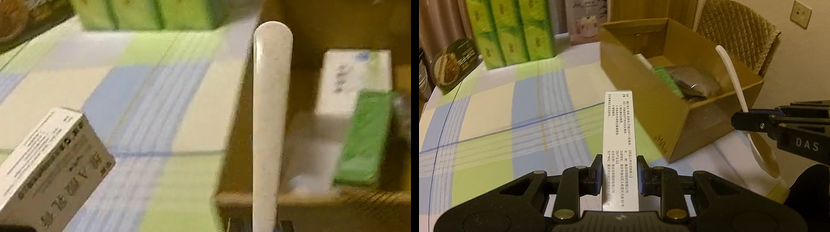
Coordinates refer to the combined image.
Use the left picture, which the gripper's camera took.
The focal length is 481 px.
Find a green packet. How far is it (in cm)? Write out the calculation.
Position in the image: (365, 137)
Opposite edges: (346, 135), (388, 145)
Size in the image = √((388 − 346)² + (145 − 135)²) = 43 px
Actual size ≈ 3.3 cm
Distance from the camera = focal length × actual size ÷ size in the image = 481 × 3.3 ÷ 43 = 36.9 cm
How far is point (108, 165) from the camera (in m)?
0.262
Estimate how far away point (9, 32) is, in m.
0.719
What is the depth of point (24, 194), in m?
0.213
